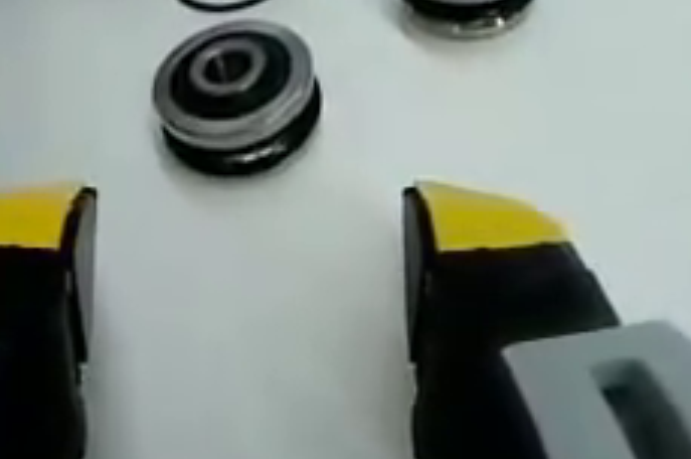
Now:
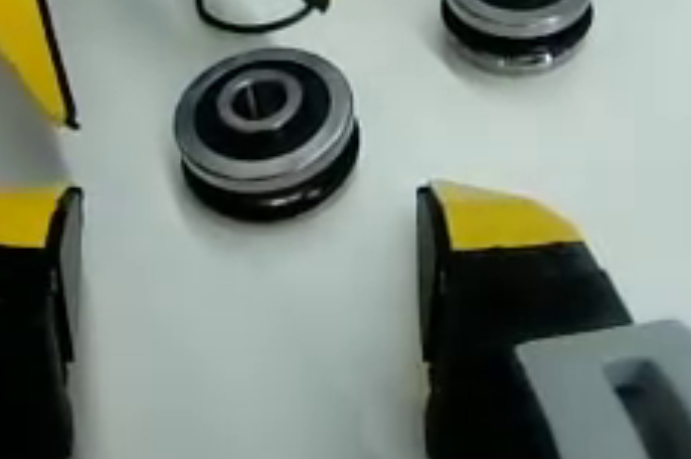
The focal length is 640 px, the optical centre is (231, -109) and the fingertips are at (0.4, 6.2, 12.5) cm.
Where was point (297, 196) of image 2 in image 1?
[264, 151]
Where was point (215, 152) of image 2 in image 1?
[189, 114]
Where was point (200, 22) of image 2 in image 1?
[177, 3]
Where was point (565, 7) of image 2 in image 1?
out of view
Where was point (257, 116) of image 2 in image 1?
[227, 80]
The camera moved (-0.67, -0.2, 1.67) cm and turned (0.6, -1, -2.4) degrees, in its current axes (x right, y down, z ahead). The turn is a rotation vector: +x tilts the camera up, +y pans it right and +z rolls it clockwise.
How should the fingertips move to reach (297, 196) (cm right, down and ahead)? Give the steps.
Match in image 1: (264, 151)
Lens distortion: too large to triangulate
Depth ≈ 12.7 cm
Right of the camera ≈ 1.4 cm
Down from the camera ≈ 6.6 cm
From the fingertips = (right, down, depth) - fingertips = (1.4, 6.6, 12.7) - (0.4, 6.2, 12.5) = (1.0, 0.4, 0.2) cm
If I closed now, would that point be between the fingertips? yes
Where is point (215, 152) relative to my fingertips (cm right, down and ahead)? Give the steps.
Match in image 1: (189, 114)
Lens distortion: too large to triangulate
Depth ≈ 13.2 cm
Right of the camera ≈ -0.3 cm
Down from the camera ≈ 5.7 cm
From the fingertips = (right, down, depth) - fingertips = (-0.3, 5.7, 13.2) - (0.4, 6.2, 12.5) = (-0.7, -0.5, 0.7) cm
If I closed now, would that point be between the fingertips? maybe
